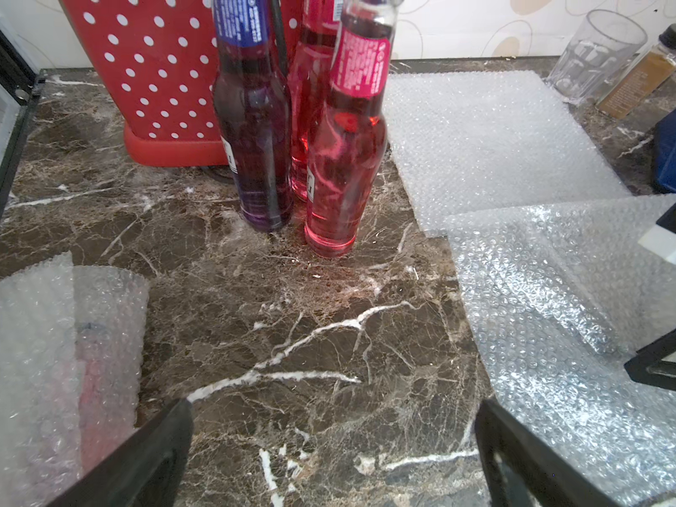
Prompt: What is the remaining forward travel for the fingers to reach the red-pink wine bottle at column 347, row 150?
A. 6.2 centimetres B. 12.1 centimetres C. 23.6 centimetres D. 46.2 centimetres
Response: B.

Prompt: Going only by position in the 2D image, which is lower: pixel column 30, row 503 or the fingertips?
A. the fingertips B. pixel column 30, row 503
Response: B.

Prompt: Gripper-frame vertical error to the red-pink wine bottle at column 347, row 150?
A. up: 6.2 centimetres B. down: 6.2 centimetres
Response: A.

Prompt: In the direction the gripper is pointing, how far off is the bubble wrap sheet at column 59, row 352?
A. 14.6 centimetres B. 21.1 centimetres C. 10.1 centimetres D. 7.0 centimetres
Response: D.

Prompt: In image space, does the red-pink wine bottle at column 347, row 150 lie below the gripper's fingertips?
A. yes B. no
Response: B.

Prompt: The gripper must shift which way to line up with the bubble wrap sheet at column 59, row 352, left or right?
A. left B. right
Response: A.

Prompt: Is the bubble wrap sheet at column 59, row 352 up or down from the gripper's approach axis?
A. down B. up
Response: A.

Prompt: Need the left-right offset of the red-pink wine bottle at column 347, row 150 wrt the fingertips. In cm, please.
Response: Right: 0.8 centimetres

